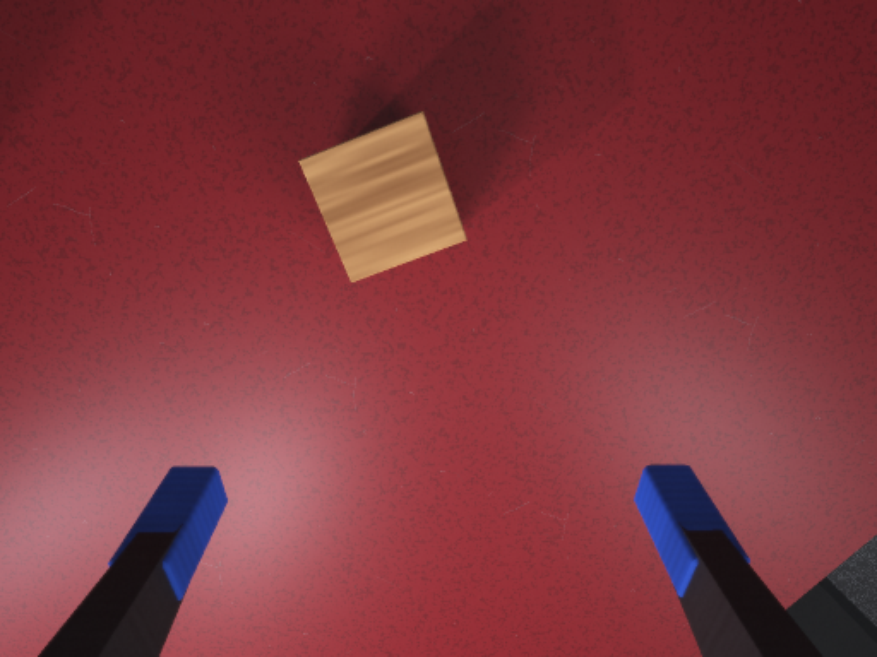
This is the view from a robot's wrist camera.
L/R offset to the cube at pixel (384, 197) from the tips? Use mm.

left by 19

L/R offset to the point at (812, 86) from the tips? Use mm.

right by 181

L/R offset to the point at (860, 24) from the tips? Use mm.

right by 197

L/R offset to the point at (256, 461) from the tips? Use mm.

left by 106

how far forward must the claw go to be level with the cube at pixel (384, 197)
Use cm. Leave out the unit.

11.9

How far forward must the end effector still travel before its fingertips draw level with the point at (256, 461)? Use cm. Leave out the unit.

13.7

